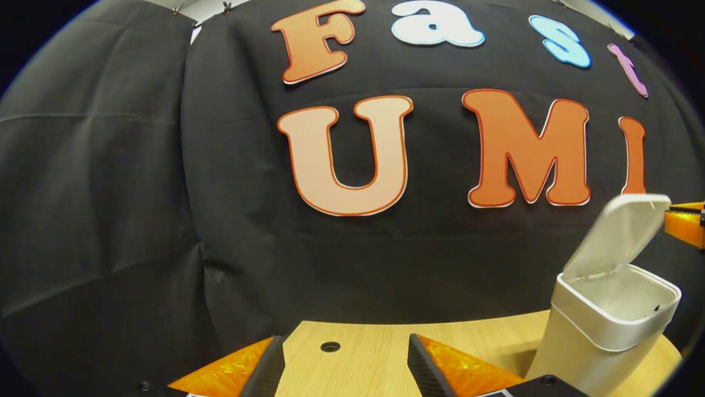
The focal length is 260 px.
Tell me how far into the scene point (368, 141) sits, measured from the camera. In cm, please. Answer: 56.5 cm.
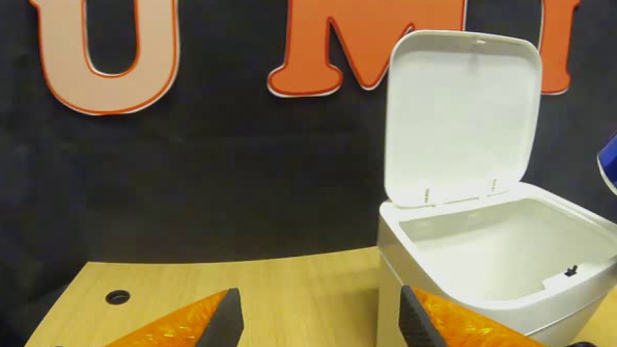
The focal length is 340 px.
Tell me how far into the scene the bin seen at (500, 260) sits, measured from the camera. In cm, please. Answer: 37.9 cm.
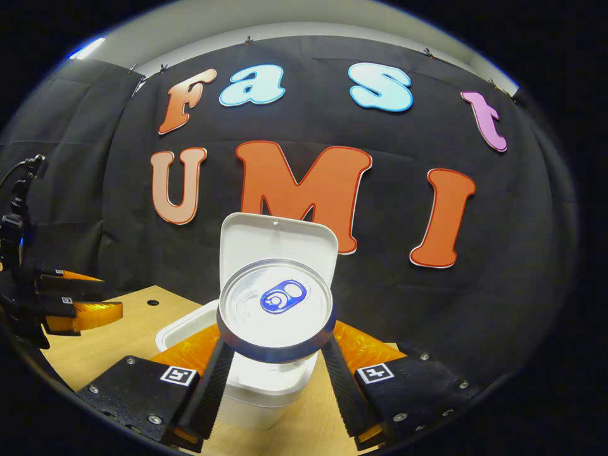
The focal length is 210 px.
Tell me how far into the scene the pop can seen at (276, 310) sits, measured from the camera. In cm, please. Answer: 9.4 cm.
